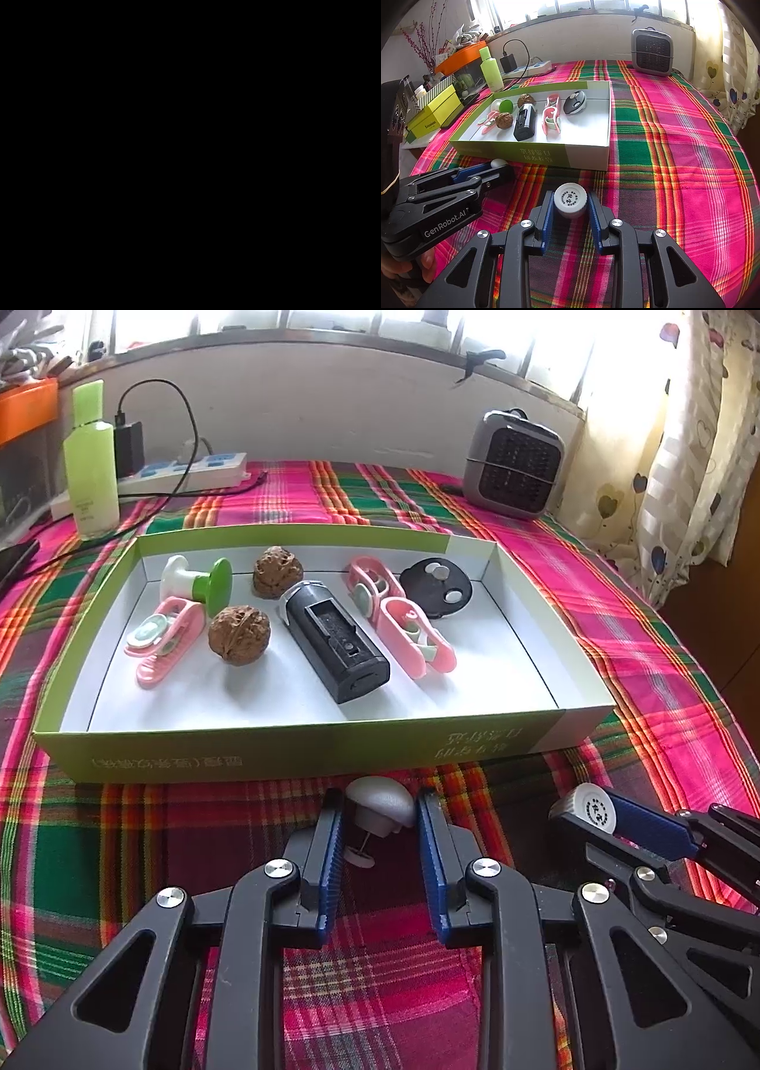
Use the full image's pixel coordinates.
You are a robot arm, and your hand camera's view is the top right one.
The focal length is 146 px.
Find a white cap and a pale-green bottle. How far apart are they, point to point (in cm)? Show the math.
White cap: at (570, 198), depth ~ 11.2 cm
Pale-green bottle: at (491, 71), depth ~ 32.4 cm
Offset in the image plane ~ 36.5 cm
Depth offset = 32.4 - 11.2 = 21.2 cm
Distance = sqrt(offset in the image plane**2 + depth offset**2) = sqrt(36.5**2 + 21.2**2) = 42.2 cm
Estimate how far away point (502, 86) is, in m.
0.376
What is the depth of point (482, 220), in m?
0.129
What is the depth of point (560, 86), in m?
0.229
